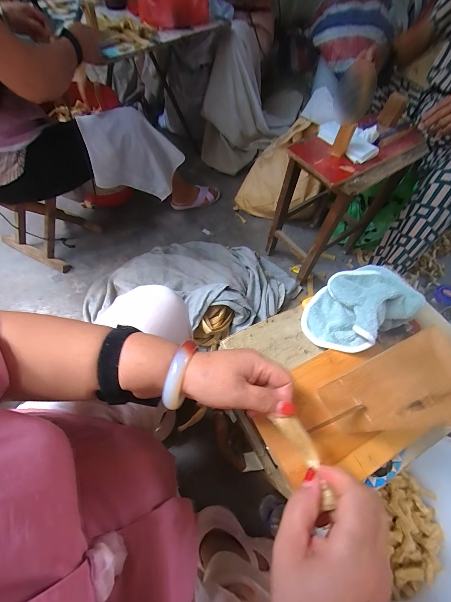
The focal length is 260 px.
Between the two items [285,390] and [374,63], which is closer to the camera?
[285,390]

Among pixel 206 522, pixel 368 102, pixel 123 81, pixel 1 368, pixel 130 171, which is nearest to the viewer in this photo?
pixel 1 368

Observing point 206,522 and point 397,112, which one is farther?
point 397,112

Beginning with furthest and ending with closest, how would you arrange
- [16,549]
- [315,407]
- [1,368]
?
[315,407] → [1,368] → [16,549]

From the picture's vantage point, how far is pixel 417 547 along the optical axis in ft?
1.71

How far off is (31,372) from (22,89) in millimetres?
699

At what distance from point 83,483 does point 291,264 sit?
0.98m

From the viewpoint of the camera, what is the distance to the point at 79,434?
27.3 centimetres

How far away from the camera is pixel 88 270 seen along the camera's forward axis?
3.259ft

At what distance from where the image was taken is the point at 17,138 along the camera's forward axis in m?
0.63

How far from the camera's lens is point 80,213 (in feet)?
3.79

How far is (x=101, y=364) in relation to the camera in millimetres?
250

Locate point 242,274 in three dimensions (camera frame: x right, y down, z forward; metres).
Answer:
(0.061, -0.093, 0.902)

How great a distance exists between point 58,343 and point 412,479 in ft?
2.52

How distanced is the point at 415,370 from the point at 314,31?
2228mm

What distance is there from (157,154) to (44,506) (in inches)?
36.42

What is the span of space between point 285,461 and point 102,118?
91.0cm

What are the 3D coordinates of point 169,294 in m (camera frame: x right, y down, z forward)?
(-0.093, -0.010, 0.422)

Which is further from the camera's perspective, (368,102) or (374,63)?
(368,102)

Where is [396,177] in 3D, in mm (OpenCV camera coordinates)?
(549, -397, 820)

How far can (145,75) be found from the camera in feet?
4.67

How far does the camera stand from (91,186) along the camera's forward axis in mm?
1046

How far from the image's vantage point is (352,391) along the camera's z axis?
0.838 feet
